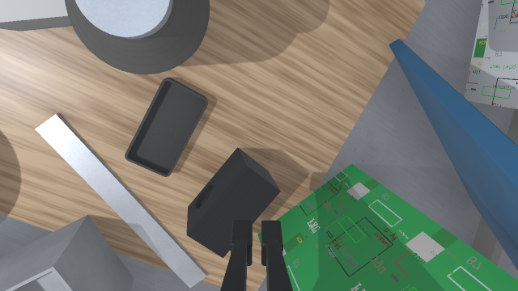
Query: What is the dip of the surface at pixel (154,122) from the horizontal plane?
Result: 0 degrees.
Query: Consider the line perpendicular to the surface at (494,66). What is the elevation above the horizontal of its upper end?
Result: 0 degrees.
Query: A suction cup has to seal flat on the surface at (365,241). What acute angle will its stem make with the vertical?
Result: 90 degrees.
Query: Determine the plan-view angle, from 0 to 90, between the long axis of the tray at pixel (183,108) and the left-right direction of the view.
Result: 60 degrees.
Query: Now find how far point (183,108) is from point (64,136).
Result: 0.08 m.
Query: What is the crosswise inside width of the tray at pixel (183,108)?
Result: 0.03 m.
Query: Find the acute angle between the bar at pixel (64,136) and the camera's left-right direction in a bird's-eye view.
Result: 56 degrees.
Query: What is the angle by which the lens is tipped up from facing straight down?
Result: 18 degrees.
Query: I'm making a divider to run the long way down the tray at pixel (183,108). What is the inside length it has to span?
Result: 0.06 m.
